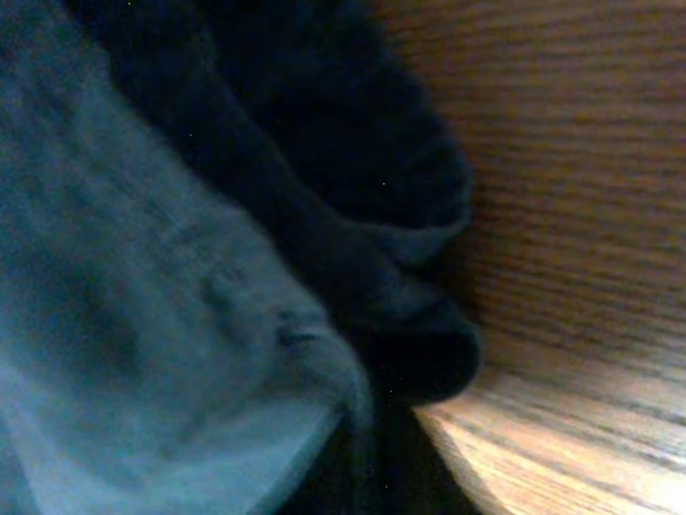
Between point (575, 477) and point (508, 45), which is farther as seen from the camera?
point (575, 477)

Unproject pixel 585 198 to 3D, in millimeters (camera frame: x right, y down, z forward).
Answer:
(38, -9, 70)

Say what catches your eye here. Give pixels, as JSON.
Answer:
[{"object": "navy cloth", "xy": [113, 286]}]

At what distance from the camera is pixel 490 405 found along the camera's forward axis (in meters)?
0.097

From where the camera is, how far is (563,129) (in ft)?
0.224

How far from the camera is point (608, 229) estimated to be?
0.227ft

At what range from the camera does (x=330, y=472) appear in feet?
0.213

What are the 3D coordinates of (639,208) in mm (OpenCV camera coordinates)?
(44, -7, 65)

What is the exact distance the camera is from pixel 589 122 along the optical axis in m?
0.066

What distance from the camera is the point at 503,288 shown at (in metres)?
0.085

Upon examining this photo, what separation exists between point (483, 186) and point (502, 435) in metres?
0.055

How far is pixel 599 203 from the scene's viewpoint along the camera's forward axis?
0.225ft

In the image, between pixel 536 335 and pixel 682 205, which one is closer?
pixel 682 205

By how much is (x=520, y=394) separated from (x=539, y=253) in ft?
0.101

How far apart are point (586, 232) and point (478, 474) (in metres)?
0.066

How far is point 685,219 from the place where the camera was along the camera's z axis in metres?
0.062

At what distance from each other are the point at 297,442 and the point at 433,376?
0.039m
